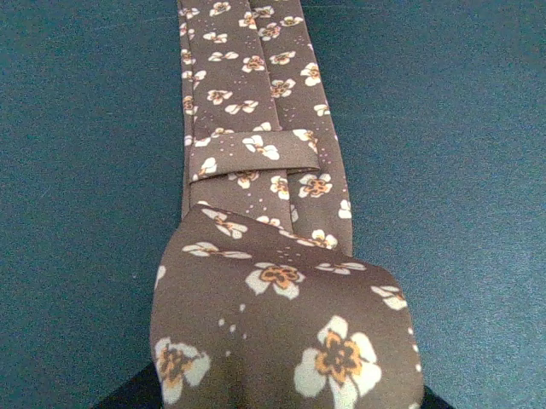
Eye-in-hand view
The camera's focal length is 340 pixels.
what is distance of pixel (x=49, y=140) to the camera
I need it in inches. Somewhere near 5.3 in.
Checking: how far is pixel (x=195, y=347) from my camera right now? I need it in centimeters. About 6.4 cm from the camera.
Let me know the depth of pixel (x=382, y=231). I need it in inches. 4.2 in or so.
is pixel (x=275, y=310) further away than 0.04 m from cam yes
